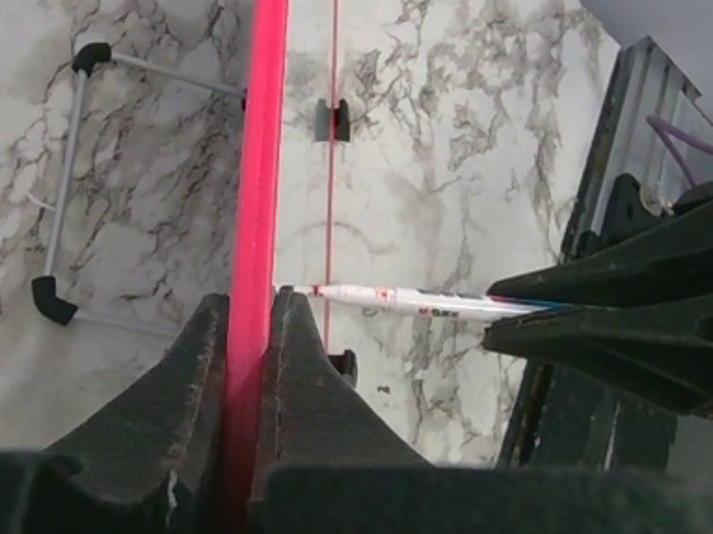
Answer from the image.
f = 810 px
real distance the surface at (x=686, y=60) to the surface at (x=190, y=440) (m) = 0.880
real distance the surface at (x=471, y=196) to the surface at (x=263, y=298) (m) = 0.477
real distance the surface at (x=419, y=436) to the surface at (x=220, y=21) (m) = 0.278
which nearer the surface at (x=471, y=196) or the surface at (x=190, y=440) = surface at (x=190, y=440)
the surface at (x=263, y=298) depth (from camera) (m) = 0.121
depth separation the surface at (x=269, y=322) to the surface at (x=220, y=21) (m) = 0.366
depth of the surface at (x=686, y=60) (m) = 0.851
